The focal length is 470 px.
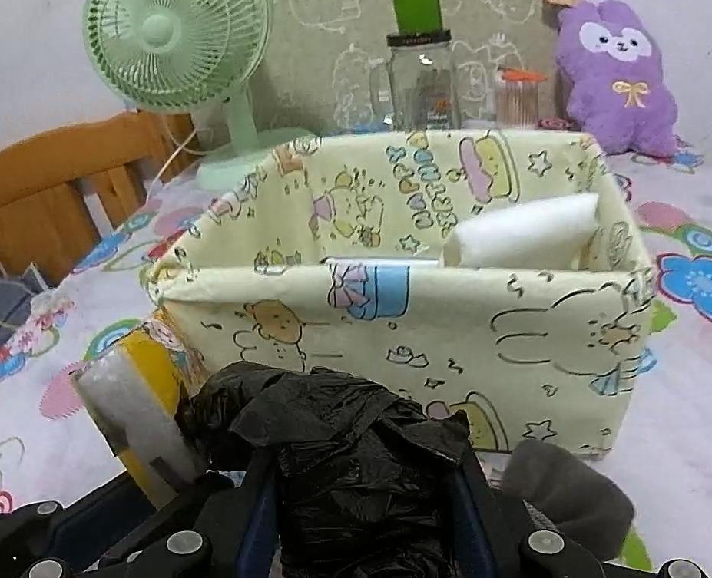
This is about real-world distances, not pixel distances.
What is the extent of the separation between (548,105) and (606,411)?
0.55 metres

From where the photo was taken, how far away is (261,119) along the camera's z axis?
68.1cm

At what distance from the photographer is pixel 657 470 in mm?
168

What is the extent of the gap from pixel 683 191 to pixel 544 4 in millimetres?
315

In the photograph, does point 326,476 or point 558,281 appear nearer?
point 326,476

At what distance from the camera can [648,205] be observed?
1.166ft

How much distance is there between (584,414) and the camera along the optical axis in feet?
0.53

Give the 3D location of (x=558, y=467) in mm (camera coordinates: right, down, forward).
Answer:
(74, 64, 152)

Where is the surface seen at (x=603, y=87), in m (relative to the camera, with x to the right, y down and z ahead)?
(0.269, -0.230, 0.438)

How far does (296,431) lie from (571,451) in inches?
5.30

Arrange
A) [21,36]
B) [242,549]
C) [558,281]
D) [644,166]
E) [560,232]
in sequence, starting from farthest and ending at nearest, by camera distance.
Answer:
1. [21,36]
2. [644,166]
3. [560,232]
4. [558,281]
5. [242,549]

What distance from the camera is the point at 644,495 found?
0.16 metres

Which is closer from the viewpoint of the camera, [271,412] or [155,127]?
[271,412]

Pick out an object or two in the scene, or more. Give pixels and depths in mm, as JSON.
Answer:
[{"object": "cream cartoon-print fabric box", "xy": [407, 336], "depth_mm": 164}, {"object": "white padded roll", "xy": [521, 236], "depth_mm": 190}, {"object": "crumpled black plastic bag", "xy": [359, 498], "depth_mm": 95}, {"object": "purple plush", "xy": [621, 67], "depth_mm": 426}]

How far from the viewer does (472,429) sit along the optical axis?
185 millimetres

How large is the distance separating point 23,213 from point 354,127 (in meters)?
0.73

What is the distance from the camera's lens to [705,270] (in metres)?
0.27

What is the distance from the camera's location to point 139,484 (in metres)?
0.12
